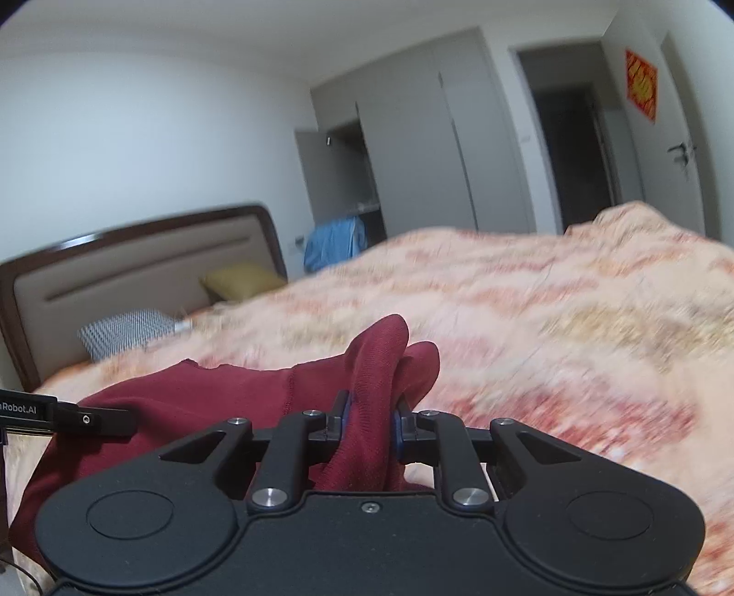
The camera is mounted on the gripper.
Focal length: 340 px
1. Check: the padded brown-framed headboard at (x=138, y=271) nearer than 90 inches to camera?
yes
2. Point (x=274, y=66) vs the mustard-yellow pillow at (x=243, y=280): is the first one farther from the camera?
yes
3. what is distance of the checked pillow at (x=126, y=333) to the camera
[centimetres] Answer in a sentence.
The checked pillow at (x=126, y=333) appears at a camera distance of 101.9 centimetres.
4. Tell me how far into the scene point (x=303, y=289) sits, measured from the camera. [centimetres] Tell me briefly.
The z-distance from the camera to point (x=303, y=289) is 120.8 centimetres.
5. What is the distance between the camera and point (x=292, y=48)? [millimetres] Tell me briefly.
The distance between the lens and point (x=292, y=48) is 2350 millimetres.
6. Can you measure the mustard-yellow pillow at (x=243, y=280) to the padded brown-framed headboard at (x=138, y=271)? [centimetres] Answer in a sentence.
A straight line from the mustard-yellow pillow at (x=243, y=280) to the padded brown-framed headboard at (x=138, y=271) would be 57.0 centimetres long.
